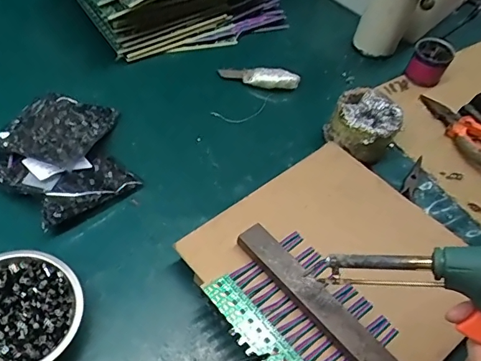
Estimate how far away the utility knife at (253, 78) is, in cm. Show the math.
Opposite edges: (219, 75), (300, 80)
True size across the view: about 12.3 cm
Size in the image = sqrt((300 - 219)^2 + (80 - 75)^2) = 81 px
Focal length: about 440 px
Distance from the camera = focal length * true size / size in the image = 440 * 12.3 / 81 = 66.8 cm
